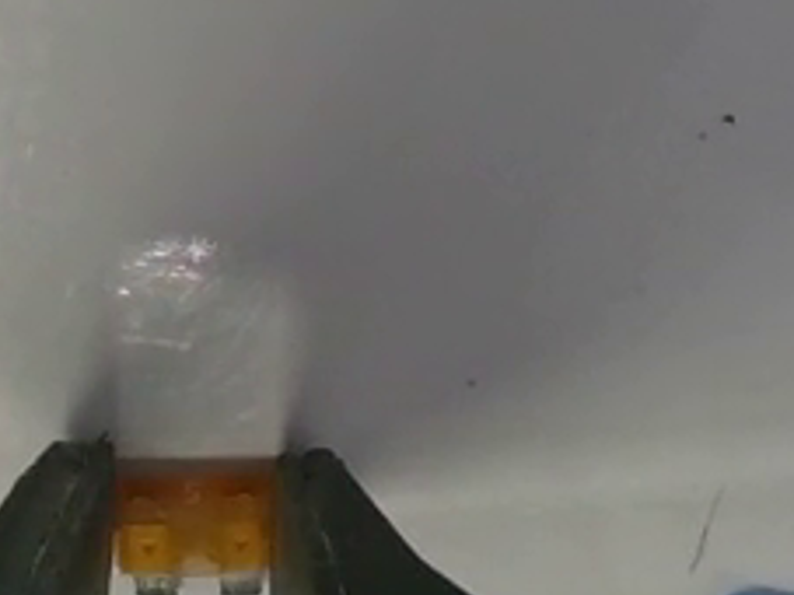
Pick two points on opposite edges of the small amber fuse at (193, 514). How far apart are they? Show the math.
Real span: about 1.3 cm
Edge pixels: (192, 465), (196, 577)
Span in the image = sqrt((196 - 192)^2 + (577 - 465)^2) = 112 px
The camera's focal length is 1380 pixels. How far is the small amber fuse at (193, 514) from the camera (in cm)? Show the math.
Depth = focal length * real span / span in the image = 1380 * 1.3 / 112 = 16.0 cm
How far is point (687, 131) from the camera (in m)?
0.125
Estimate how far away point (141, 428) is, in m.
0.149
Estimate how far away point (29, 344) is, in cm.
14.2
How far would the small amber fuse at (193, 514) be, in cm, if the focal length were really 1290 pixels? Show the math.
Depth = focal length * real span / span in the image = 1290 * 1.3 / 112 = 15.0 cm
